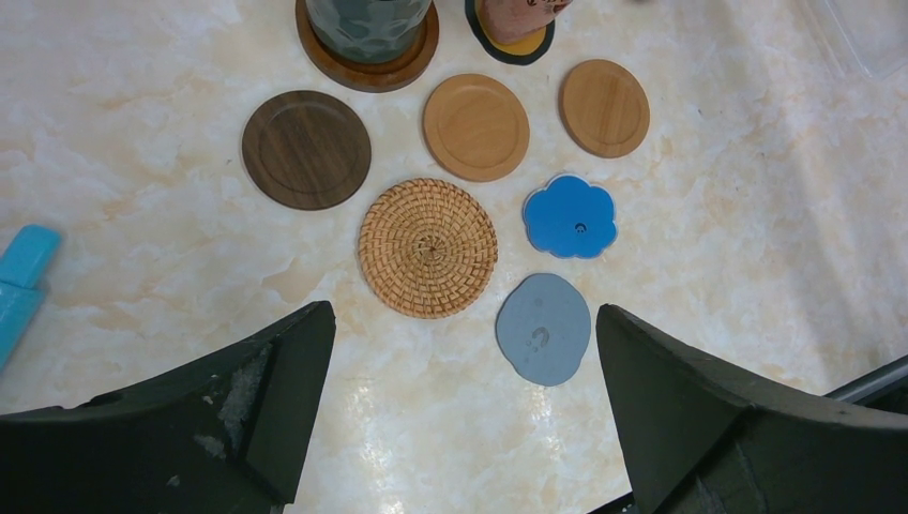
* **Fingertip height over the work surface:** 205 mm
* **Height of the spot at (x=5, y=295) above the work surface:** 29 mm
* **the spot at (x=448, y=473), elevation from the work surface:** 0 mm
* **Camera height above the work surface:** 350 mm
